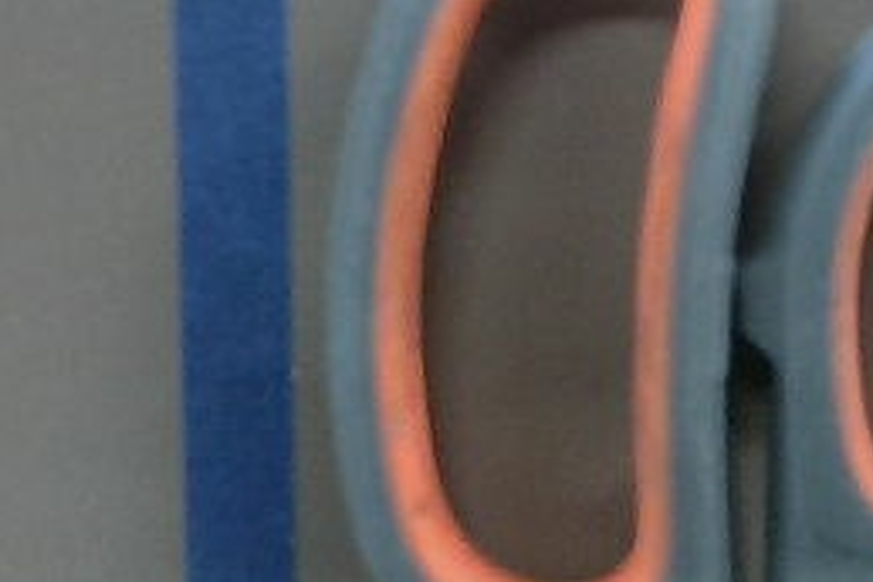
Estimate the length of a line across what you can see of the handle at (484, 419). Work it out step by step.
Actual size ~ 3.3 cm
Opposite edges: (336, 416), (721, 426)
Apparent size = sqrt((721 - 336)**2 + (426 - 416)**2) = 385 px
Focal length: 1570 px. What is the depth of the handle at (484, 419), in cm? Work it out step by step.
Depth = focal length * actual size / apparent size = 1570 * 3.3 / 385 = 13.5 cm
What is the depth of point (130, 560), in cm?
14.4
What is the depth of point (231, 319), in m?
0.14
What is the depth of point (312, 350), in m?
0.14
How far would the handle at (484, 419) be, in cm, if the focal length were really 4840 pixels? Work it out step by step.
Depth = focal length * actual size / apparent size = 4840 * 3.3 / 385 = 41.5 cm
